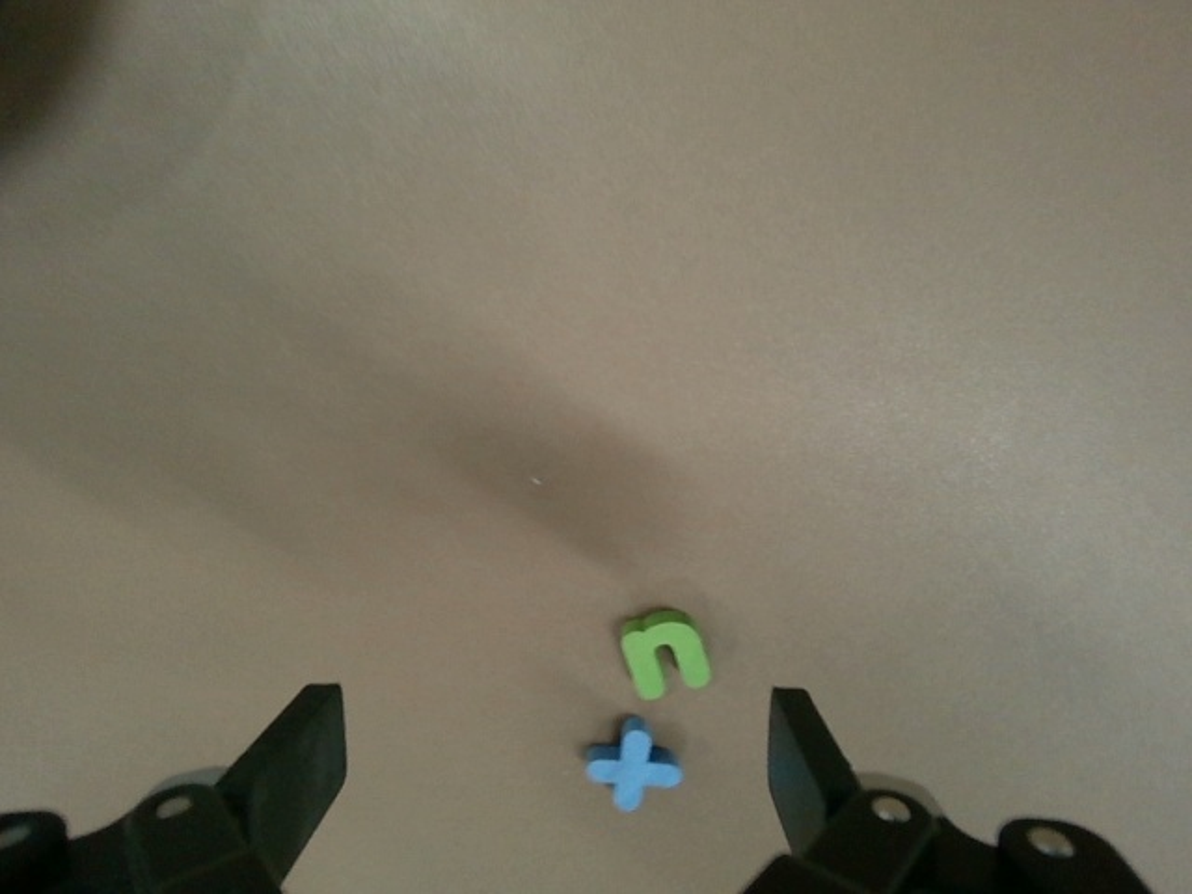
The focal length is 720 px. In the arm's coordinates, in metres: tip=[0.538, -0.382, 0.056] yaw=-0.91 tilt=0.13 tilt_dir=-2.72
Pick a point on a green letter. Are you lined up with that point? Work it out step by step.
Green letter: at (667, 628)
Going straight down, the gripper lands at: (574, 613)
Gap right in the picture: about 0.028 m
Gap up in the picture: about -0.001 m
Picture right, in the arm's axes = (cos(yaw), sin(yaw)) = (cos(-0.91), sin(-0.91)) = (0.614, -0.790)
Picture up, in the arm's axes = (-sin(yaw), cos(yaw)) = (0.790, 0.614)
Move = gap right * picture right + gap up * picture up = 0.028 * (0.614, -0.790) + (-0.001) * (0.790, 0.614) = (0.016, -0.023) m
Target = tip + move = (0.538, -0.382) + (0.016, -0.023) = (0.554, -0.405) m
Distance to move = sqrt(0.016^2 + (-0.023)^2) = 0.028 m
Lined up (within 0.02 m)? 0.028 >= 0.02, so no
